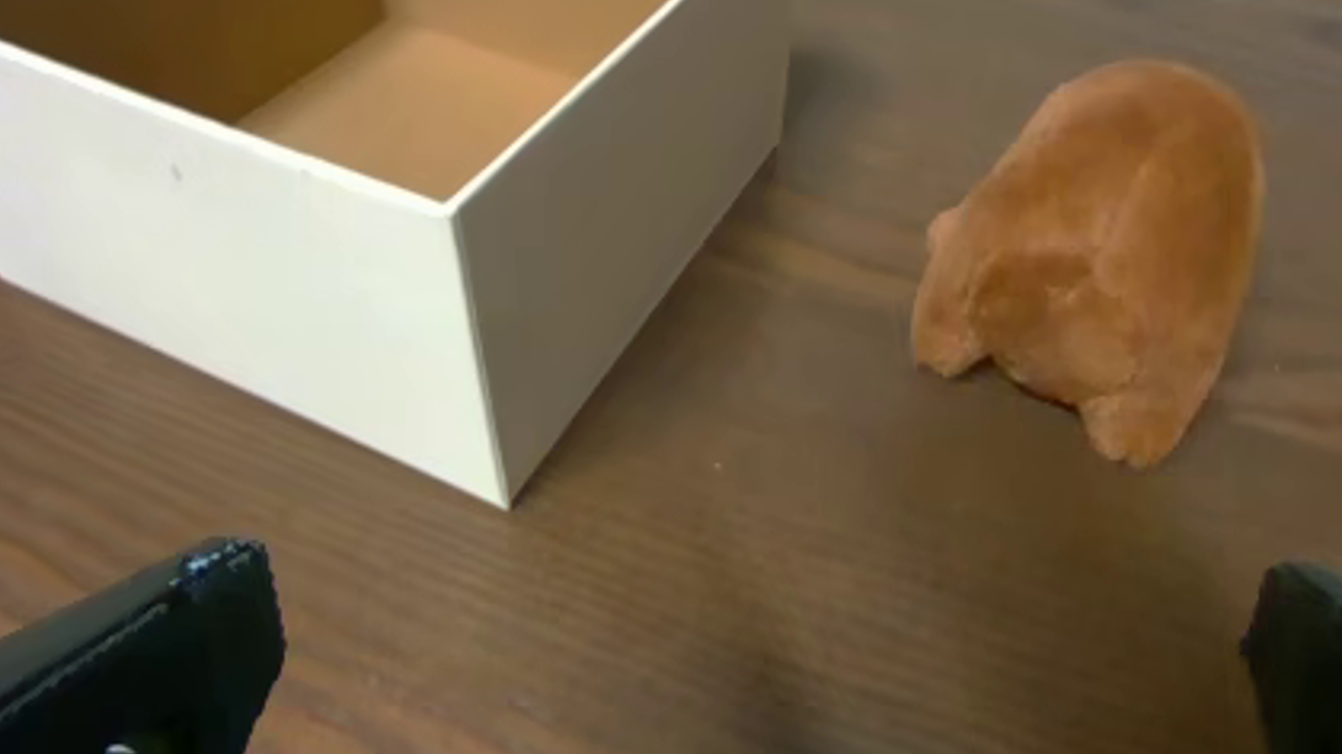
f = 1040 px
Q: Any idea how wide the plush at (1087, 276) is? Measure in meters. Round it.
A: roughly 0.08 meters
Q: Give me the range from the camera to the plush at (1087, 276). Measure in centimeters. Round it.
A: roughly 26 centimeters
